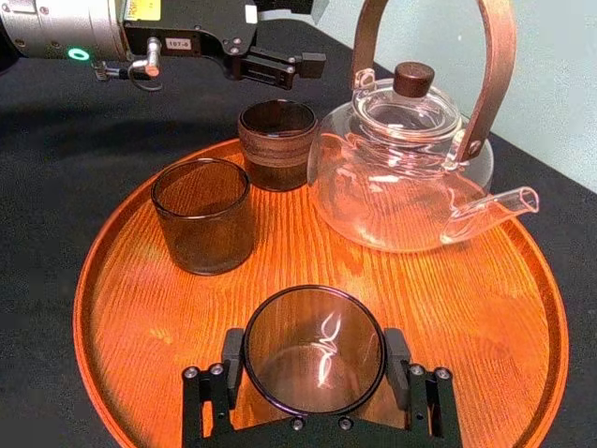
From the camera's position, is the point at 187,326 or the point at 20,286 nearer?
the point at 187,326

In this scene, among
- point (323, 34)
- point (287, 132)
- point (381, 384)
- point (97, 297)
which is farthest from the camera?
point (323, 34)

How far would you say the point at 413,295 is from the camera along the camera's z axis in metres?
0.259

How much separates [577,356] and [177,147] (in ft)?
1.283

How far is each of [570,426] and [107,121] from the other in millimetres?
509

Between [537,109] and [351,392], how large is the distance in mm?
370

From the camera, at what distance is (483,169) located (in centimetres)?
25.5

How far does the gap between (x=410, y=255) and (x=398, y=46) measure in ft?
1.297

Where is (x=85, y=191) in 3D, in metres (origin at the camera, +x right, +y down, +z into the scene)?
(-0.199, -0.030, 0.346)

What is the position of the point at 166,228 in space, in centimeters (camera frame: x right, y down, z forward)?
(-8.8, 0.3, 24.7)

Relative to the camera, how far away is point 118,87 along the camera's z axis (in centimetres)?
51.2

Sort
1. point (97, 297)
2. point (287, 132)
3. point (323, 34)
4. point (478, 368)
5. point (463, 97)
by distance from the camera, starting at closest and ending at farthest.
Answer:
point (478, 368) < point (97, 297) < point (287, 132) < point (463, 97) < point (323, 34)

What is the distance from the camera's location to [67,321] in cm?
24.5

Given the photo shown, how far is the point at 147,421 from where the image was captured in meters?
0.195

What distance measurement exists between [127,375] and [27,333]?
0.270 ft

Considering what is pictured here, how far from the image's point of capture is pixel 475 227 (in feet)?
0.816

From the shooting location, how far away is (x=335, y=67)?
573 mm

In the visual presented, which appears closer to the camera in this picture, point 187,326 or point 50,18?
point 187,326

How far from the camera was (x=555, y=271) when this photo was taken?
281 millimetres

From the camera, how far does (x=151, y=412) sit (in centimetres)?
19.9

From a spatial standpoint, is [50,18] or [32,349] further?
[50,18]

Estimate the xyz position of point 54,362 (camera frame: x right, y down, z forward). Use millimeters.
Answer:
(-150, 85, 224)
